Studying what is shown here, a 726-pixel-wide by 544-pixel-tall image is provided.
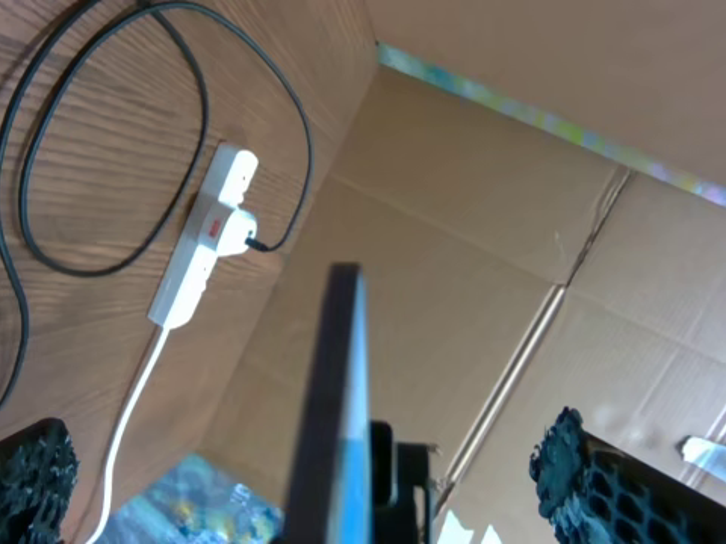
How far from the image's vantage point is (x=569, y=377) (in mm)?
818

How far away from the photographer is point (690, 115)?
59.3 cm

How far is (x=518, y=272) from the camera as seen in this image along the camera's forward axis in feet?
2.706

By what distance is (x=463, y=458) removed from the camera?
2.783 ft

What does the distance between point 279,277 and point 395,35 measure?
44.1 centimetres

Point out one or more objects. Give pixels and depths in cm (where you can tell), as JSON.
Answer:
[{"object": "phone", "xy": [338, 395]}, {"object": "socket", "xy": [201, 233], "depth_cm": 47.2}, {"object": "black plug", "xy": [262, 247], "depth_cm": 50.1}, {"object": "cardboard wall", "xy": [511, 272], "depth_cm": 82.7}]

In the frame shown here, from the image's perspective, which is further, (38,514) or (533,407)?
(533,407)

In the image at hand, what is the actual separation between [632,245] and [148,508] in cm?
101.1

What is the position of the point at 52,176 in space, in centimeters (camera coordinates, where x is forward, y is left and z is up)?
(30.1, 20.3, 6.3)

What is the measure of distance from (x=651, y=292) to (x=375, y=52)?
575 millimetres

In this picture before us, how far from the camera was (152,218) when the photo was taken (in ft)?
1.412

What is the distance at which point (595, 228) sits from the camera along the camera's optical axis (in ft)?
2.642

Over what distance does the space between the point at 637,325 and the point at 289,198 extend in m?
0.573

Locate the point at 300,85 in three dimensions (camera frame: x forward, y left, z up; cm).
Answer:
(59.5, 7.8, 22.8)

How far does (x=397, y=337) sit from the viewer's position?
0.859 metres

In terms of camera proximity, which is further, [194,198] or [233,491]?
[233,491]

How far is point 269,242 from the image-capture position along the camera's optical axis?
756 millimetres

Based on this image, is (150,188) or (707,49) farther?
(707,49)
